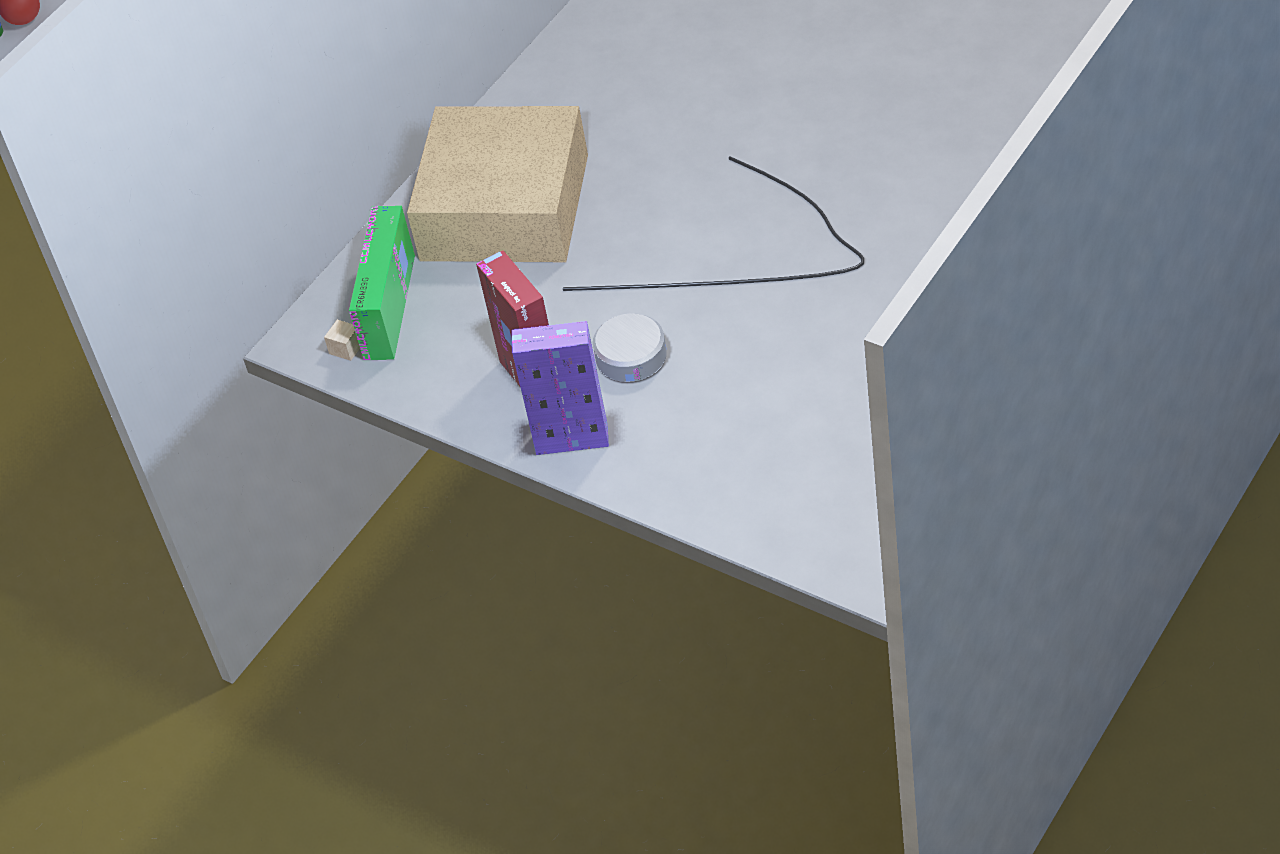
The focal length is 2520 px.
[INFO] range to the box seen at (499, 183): 3.09 m
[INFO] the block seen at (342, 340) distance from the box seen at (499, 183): 0.28 m
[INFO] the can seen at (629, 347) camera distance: 2.95 m
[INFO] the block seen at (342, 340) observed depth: 3.02 m
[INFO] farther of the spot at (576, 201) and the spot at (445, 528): The spot at (445, 528)
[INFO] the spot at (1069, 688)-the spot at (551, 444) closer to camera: The spot at (551, 444)
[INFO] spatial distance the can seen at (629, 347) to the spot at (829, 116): 0.48 m
